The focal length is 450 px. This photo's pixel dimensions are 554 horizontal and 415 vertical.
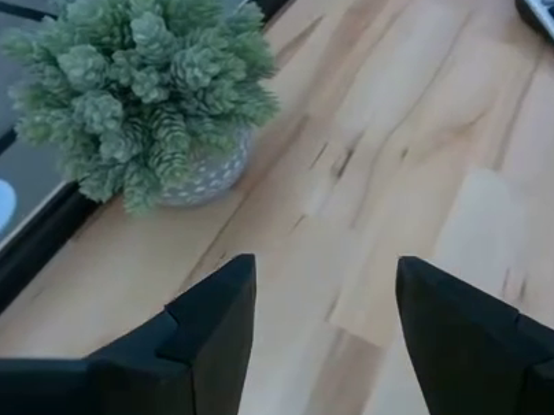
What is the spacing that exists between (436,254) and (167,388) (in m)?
0.252

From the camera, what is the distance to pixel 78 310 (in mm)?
288

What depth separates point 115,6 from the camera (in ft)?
0.791

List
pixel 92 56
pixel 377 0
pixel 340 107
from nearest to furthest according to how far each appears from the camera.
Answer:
pixel 92 56, pixel 340 107, pixel 377 0

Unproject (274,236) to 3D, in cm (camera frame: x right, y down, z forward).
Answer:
(-0.1, 1.9, 30.1)

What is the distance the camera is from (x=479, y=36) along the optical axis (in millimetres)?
392

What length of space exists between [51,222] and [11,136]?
5.915 ft

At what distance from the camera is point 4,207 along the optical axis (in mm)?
1560

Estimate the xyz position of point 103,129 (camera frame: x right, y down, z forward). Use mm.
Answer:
(-85, -38, 220)

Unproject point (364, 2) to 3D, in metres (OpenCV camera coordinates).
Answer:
(0.089, -0.209, 0.445)

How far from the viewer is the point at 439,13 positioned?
1.378ft

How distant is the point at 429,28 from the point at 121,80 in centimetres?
30.3

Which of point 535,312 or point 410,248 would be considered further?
point 410,248

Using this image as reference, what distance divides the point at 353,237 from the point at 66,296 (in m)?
0.192

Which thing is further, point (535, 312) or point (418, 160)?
point (418, 160)

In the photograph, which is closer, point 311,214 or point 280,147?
point 311,214

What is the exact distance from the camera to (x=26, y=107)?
0.254 meters

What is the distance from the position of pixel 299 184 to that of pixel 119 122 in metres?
0.139

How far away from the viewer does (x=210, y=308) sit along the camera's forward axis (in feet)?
0.252

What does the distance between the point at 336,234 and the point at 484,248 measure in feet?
0.306

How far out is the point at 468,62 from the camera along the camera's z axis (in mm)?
374

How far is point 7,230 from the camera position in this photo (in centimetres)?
149.6

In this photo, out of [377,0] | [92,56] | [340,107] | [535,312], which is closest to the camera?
[92,56]
